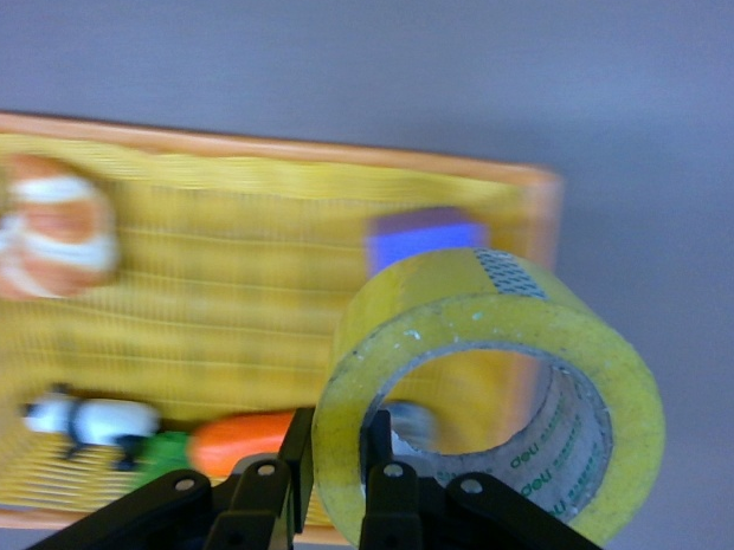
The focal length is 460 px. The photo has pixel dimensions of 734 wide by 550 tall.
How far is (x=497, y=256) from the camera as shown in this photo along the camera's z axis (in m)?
0.154

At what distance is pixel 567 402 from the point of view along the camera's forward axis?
169 mm

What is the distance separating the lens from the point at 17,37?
286mm

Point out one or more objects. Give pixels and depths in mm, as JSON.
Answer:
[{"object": "tape", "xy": [496, 370], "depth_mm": 310}, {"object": "tray", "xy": [224, 288], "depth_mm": 337}]

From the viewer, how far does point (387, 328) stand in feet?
0.416

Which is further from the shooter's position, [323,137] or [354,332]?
[323,137]

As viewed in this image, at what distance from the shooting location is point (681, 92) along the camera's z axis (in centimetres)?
30.9

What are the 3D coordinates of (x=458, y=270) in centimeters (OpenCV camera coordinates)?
(2.8, -0.1, 14.1)

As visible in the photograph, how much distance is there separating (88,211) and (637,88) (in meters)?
0.365

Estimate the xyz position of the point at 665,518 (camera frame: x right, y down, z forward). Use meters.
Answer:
(0.279, 0.227, 0.420)

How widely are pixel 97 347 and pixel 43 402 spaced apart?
5.3 centimetres

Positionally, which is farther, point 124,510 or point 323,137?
point 323,137

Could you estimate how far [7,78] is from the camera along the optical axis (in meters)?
0.293

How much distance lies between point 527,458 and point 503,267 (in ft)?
0.284

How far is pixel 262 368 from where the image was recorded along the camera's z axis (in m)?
0.356

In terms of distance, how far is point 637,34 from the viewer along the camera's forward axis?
29.8 centimetres

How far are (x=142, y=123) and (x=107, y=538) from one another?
0.279 metres

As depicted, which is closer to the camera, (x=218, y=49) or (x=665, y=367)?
(x=218, y=49)
